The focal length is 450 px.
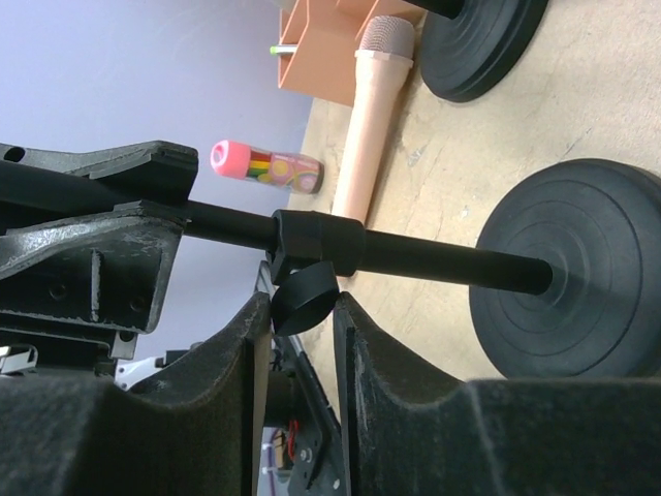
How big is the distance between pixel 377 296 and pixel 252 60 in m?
0.418

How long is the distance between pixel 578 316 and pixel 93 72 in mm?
625

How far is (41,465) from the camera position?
30 millimetres

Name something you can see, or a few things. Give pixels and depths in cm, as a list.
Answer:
- pink microphone [372, 113]: 38.5 cm

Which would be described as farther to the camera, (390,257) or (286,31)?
(286,31)

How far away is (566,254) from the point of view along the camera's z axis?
0.202 m

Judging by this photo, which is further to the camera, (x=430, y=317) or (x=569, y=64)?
(x=430, y=317)

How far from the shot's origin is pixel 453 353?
28.5 cm

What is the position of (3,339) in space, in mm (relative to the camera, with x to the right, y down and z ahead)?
(-201, 56, 261)

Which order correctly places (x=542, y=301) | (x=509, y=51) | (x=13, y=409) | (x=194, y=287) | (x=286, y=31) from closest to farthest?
(x=13, y=409) → (x=542, y=301) → (x=509, y=51) → (x=286, y=31) → (x=194, y=287)

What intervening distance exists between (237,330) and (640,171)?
177 mm

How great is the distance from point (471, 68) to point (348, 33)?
0.517 feet

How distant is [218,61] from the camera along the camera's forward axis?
0.617 meters

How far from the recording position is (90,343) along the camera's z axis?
28.2 centimetres

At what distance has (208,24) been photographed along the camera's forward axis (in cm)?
59.8

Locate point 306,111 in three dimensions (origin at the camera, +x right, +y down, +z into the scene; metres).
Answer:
(-0.037, -0.205, 0.674)

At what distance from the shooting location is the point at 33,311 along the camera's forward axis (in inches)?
6.47

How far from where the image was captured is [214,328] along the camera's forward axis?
77.0 cm
